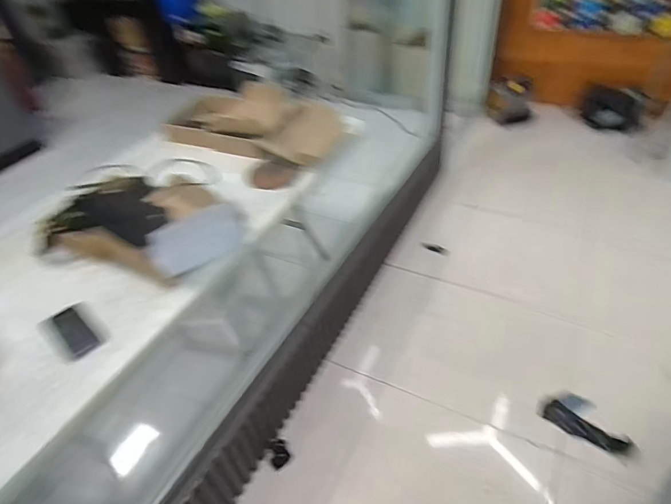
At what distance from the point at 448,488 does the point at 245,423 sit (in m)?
0.662

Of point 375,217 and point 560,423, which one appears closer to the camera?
point 560,423

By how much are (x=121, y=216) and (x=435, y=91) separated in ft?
5.672

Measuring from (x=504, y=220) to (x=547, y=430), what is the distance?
4.075ft

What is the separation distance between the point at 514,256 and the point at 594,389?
0.777 metres

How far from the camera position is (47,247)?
117.7 centimetres

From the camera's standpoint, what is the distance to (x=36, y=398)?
0.820 metres

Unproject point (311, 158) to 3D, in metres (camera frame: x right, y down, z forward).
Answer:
(-0.082, -0.313, 1.428)

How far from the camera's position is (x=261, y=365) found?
132.3cm

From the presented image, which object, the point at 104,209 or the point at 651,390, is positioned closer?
the point at 104,209

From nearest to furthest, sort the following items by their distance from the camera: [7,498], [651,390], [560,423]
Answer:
[7,498] → [560,423] → [651,390]

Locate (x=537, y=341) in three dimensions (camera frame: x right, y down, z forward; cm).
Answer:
(86.5, 38.4, 181.7)

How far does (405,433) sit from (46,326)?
3.593 ft

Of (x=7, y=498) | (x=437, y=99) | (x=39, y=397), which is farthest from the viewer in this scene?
(x=437, y=99)

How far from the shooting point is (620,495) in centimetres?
120.0

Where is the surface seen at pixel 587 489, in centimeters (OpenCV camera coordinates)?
(75.3, 71.0, 126.8)

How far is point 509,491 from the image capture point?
4.228 feet

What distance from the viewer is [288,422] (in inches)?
58.69

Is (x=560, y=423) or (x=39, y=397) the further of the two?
(x=560, y=423)

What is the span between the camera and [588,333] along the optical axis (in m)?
1.808

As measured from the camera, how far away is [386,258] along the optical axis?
2151mm

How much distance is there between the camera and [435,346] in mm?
1790

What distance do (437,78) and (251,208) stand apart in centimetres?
146.7
